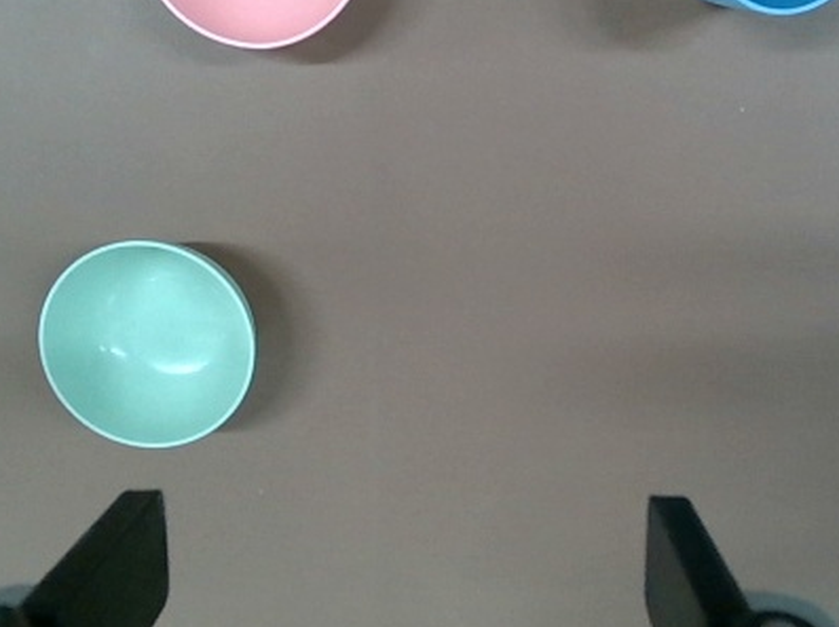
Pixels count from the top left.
please estimate depth for the green bowl at (146, 324)
Answer:
0.557m
Exercise: find the lateral displacement from the fingertips to the green bowl at (146, 324).
Answer:
0.205m to the left
